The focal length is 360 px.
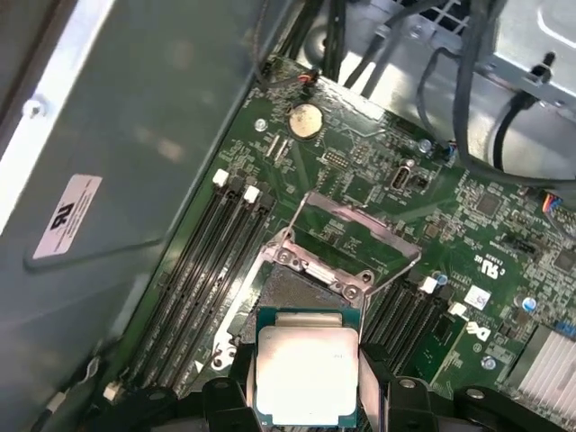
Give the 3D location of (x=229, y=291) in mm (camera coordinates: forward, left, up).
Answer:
(227, 37, -45)

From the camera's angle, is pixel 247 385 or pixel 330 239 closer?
pixel 247 385

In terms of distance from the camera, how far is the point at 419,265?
223mm

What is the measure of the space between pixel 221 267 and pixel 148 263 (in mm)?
44

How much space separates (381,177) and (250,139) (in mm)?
85

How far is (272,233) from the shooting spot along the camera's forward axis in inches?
8.90

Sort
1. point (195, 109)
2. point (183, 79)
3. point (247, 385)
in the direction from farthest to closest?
point (195, 109) → point (183, 79) → point (247, 385)

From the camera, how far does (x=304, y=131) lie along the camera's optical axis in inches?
8.53

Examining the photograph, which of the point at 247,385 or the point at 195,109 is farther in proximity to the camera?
the point at 195,109

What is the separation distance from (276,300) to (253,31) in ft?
0.51

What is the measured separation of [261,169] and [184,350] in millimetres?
128

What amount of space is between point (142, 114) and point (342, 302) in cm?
15.5

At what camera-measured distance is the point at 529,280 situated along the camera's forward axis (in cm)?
22.0

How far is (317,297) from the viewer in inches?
8.72

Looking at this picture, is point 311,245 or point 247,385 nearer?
point 247,385

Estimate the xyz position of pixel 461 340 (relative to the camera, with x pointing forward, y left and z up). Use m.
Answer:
(0.224, -0.111, -0.076)

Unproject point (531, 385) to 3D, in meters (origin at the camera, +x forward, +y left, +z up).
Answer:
(0.213, -0.148, -0.099)

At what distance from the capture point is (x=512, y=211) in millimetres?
219

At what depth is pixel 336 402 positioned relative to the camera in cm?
15.2

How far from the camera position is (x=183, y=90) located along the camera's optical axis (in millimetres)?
147

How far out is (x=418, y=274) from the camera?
204mm

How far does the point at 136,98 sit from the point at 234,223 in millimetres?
115

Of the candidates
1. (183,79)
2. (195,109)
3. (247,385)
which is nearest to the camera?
(247,385)
